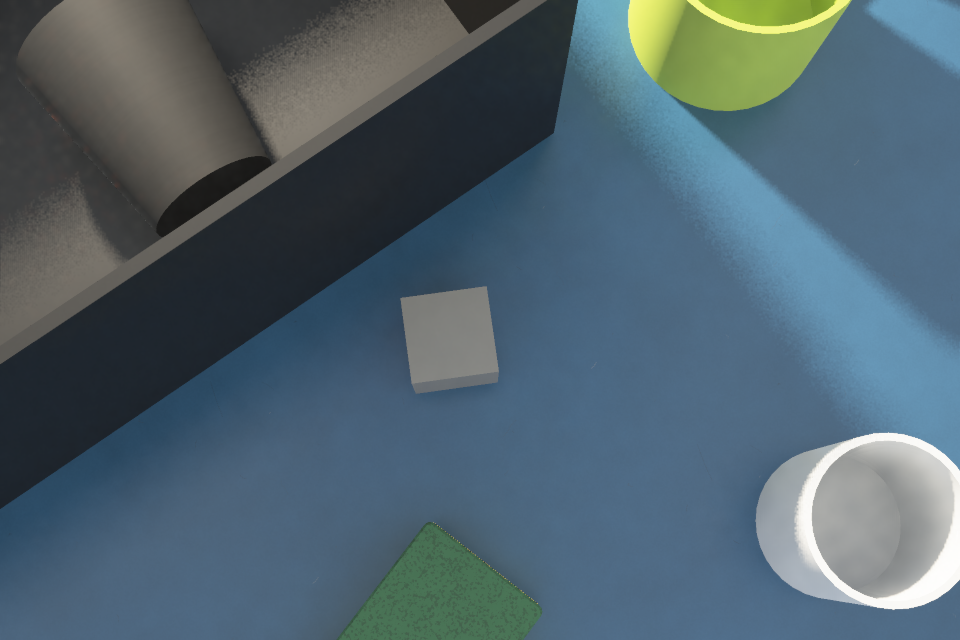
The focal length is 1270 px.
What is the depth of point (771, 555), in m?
0.556
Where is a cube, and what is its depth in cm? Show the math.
Pixel: (450, 340)
Opposite edges: (443, 292), (456, 387)
Size in pixels = sqrt((456 - 443)^2 + (387 - 292)^2) = 96 px
Physical size: about 4.3 cm
Distance from the camera = focal length * physical size / size in pixels = 1270 * 4.3 / 96 = 56.9 cm
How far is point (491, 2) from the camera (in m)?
0.540
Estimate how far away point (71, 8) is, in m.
0.525
